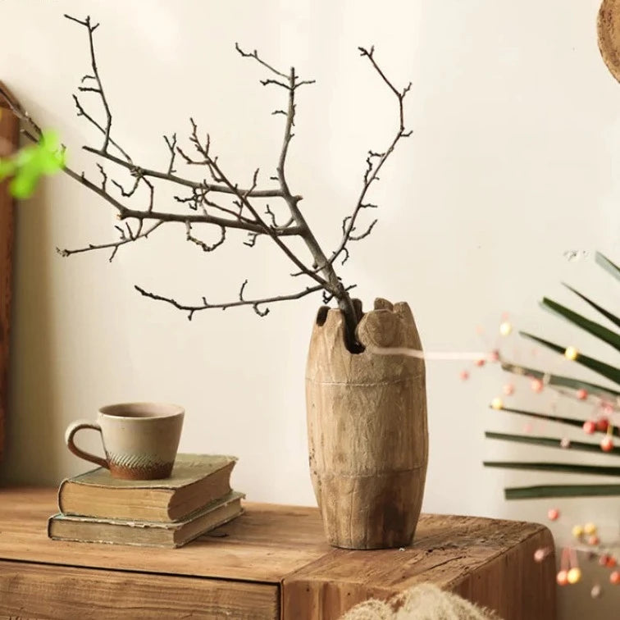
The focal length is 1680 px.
Operator: Compare the depth of the spot at 34,431 and the wooden vase at 367,427; which is closer to the camera?
Robot: The wooden vase at 367,427.
Operator: what is distance between the wooden vase at 367,427 and the old book at 146,527
Robot: About 0.26 metres.
Operator: For this image, determine the depth of the old book at 146,527.
Robot: About 1.72 metres.
Operator: So how far away from us is the spot at 371,487 in this picture?
Robot: About 1.67 metres.
Operator: Where along the depth axis is the ceramic mug, counting from the camera?
Robot: About 1.76 metres.
